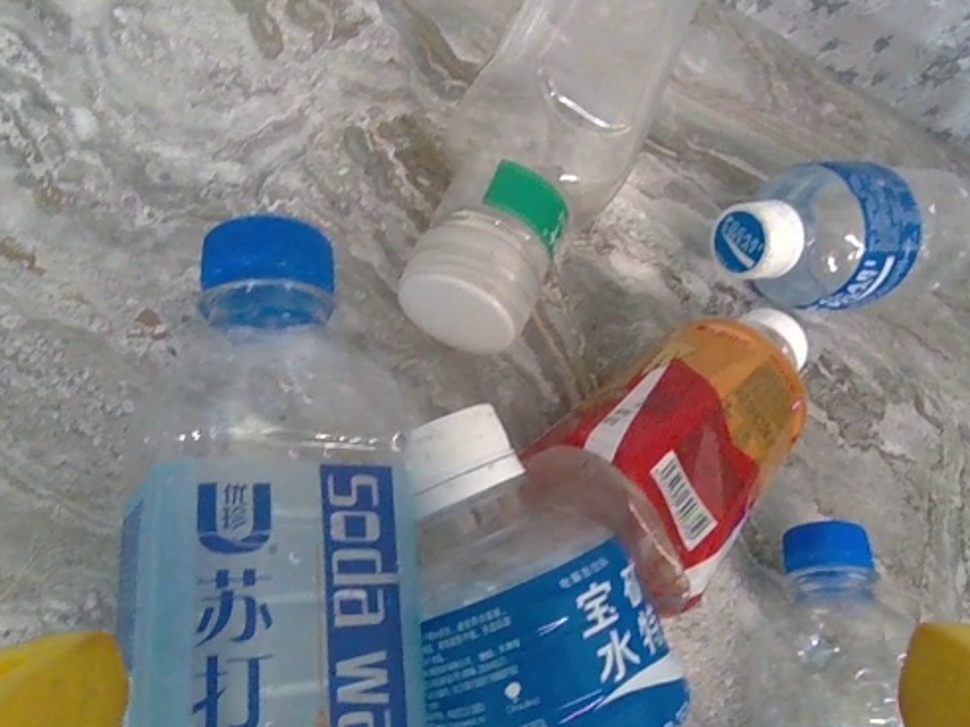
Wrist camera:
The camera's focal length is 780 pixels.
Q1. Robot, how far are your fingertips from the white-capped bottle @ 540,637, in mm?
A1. roughly 76 millimetres

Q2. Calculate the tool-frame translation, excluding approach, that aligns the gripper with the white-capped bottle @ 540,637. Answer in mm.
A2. The gripper should go 7 millimetres right and 49 millimetres down.

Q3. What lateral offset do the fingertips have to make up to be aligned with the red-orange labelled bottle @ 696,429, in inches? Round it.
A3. Just about 2 inches right.

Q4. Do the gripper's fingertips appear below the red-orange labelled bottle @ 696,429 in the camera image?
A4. Yes.

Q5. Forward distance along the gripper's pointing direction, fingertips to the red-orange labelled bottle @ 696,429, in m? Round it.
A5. Roughly 0.12 metres.

